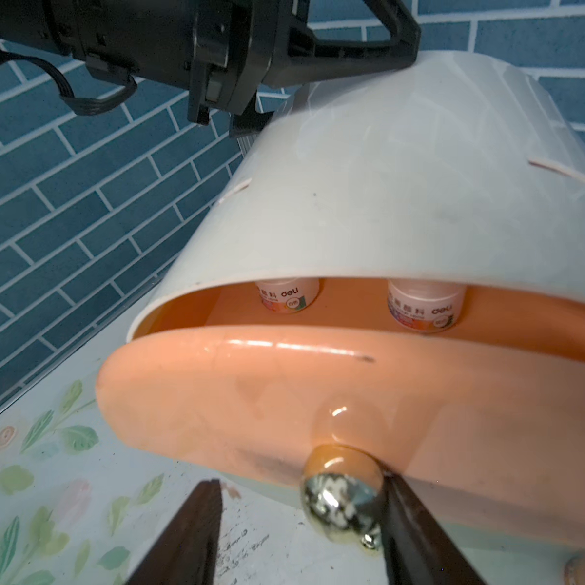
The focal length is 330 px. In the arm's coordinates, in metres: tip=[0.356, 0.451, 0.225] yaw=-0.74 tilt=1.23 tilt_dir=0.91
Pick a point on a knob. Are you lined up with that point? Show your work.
Knob: pixel (343, 498)
Going straight down, the gripper lands at: (351, 583)
Error right in the image ≈ 0.016 m (measured parallel to the ground, though from here the point appears left of the landing spot)
Error up in the image ≈ -0.006 m (measured parallel to the ground, though from here the point appears above the landing spot)
Image right, in the arm's axes = (cos(yaw), sin(yaw)) = (cos(-0.74), sin(-0.74)) = (0.738, -0.674)
Image up, in the arm's axes = (-sin(yaw), cos(yaw)) = (0.674, 0.738)
Move = error right × image right + error up × image up = 0.016 × (0.738, -0.674) + (-0.006) × (0.674, 0.738) = (0.008, -0.015) m
New position = tip + move = (0.356, 0.451) + (0.008, -0.015) = (0.364, 0.436) m
Length of the move = √(0.008² + (-0.015)²) = 0.017 m
Lined up (within 0.02 m)? 0.017 < 0.02, so yes
